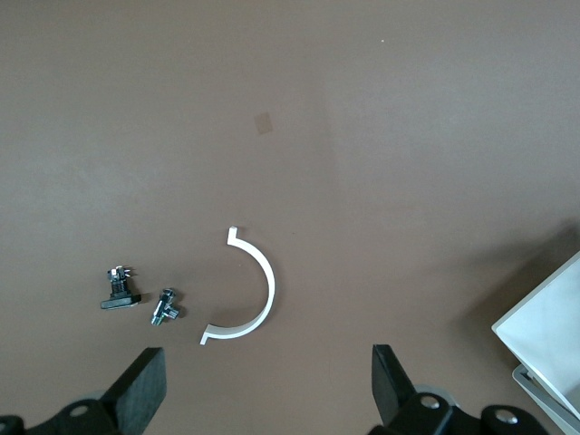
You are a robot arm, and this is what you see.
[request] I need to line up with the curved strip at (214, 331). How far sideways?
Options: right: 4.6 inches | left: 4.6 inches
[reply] left: 4.6 inches
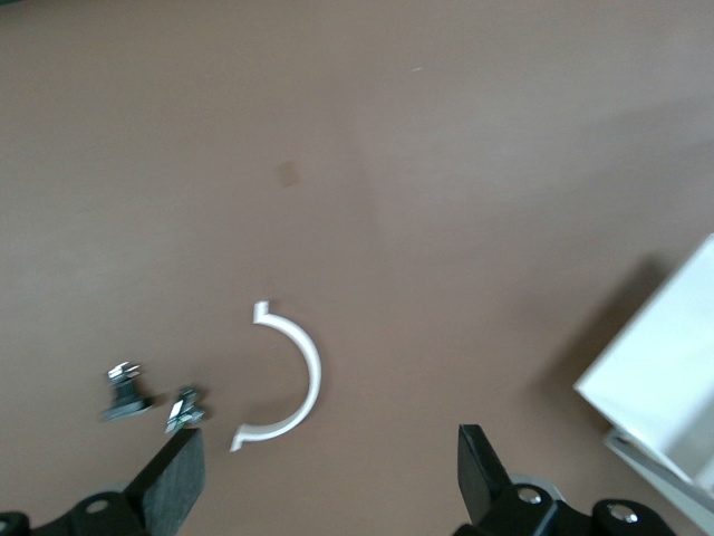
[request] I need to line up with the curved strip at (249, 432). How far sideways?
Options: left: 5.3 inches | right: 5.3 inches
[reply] left: 5.3 inches
